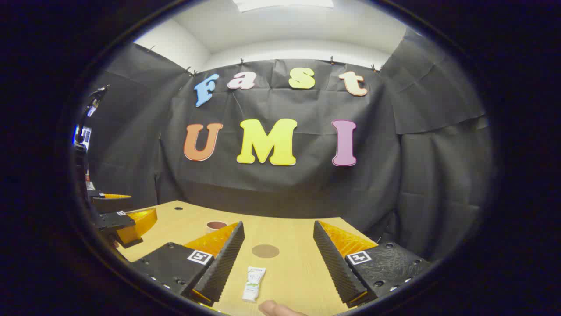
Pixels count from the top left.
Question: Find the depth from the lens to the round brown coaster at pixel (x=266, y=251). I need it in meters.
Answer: approx. 0.409 m

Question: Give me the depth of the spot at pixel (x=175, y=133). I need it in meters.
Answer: approx. 0.905 m

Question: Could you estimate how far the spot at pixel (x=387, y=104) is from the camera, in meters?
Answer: approx. 0.723 m

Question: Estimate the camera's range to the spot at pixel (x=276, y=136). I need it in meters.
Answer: approx. 0.836 m

